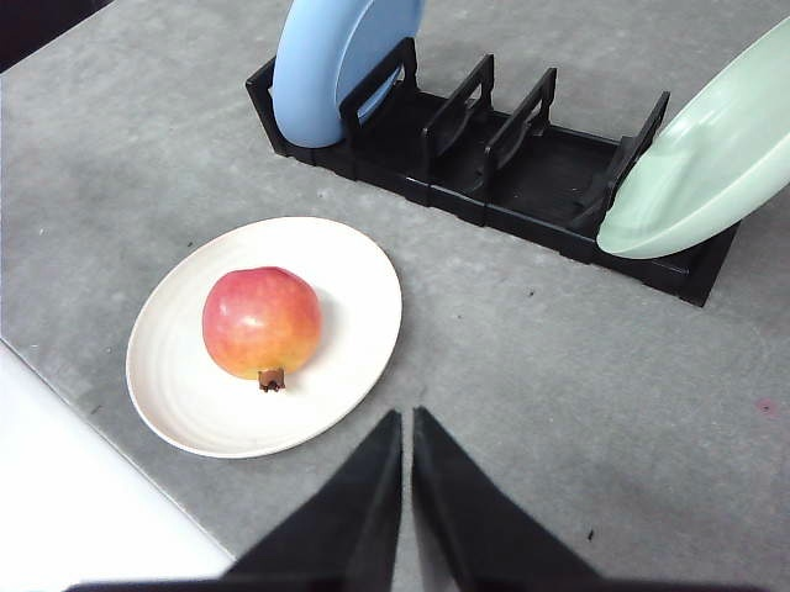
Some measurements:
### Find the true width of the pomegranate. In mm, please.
76 millimetres

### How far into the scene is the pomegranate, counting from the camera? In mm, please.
342 millimetres

